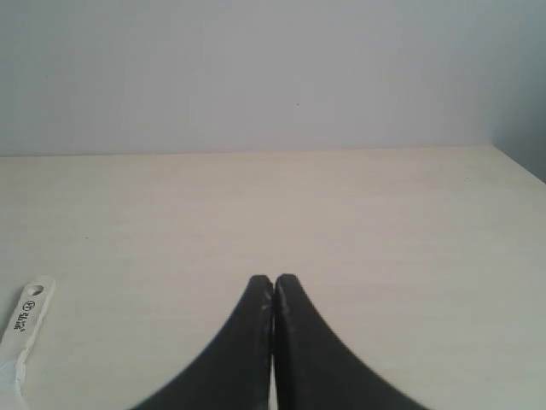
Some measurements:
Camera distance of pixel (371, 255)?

approximately 458 mm

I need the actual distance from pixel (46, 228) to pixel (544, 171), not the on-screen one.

approximately 786 mm

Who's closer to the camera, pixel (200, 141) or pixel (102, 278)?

pixel (102, 278)

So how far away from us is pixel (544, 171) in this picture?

approximately 745 mm

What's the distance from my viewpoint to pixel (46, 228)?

approximately 493 mm

